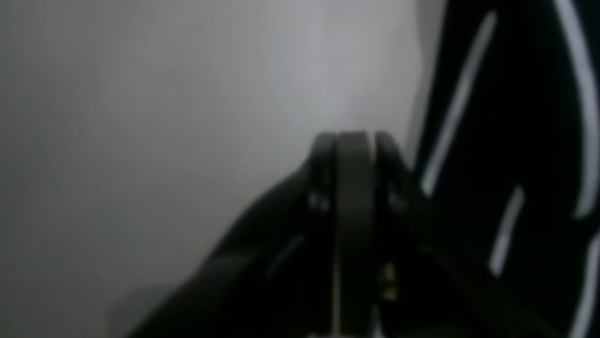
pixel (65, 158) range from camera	18.7 cm
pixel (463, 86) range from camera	14.1 cm
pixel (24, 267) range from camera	18.8 cm
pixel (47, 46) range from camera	19.5 cm
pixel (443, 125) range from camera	14.2 cm
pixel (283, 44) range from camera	16.3 cm
